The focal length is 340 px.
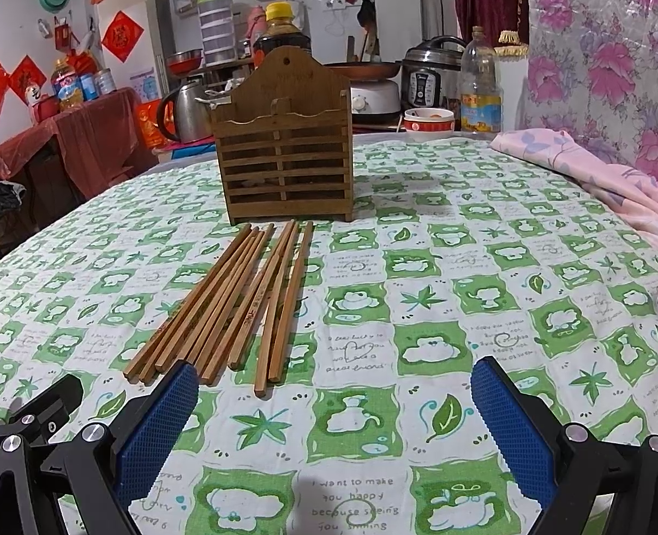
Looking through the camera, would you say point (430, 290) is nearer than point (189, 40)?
Yes

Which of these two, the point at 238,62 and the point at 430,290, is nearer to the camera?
the point at 430,290

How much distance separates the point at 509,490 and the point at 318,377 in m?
0.115

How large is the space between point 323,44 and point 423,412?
2.588 m

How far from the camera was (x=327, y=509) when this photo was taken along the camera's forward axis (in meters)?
0.111

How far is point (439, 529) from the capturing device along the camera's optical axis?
97 millimetres

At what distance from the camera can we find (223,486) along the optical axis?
0.120m

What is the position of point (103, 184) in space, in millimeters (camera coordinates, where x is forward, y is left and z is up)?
(1639, 1350, 493)

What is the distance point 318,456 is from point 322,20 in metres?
2.623

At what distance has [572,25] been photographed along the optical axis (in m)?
0.367

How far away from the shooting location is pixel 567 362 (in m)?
0.159

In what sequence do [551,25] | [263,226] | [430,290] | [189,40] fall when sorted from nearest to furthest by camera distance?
[430,290] < [263,226] < [551,25] < [189,40]

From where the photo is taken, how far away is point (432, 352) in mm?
184

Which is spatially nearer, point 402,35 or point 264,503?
point 264,503

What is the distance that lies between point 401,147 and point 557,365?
553 millimetres

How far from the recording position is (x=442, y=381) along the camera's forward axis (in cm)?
16.4

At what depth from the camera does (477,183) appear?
431mm

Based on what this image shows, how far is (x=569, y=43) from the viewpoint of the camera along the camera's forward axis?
1.311 feet

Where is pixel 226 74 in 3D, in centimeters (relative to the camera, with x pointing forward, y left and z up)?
(197.3, 71.4, 133.4)

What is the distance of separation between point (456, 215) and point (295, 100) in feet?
0.731

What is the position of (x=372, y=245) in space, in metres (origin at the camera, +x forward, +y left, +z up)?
(0.299, -0.039, 0.019)

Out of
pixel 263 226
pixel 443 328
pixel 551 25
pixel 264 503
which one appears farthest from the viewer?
pixel 551 25

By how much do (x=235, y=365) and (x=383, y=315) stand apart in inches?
3.88
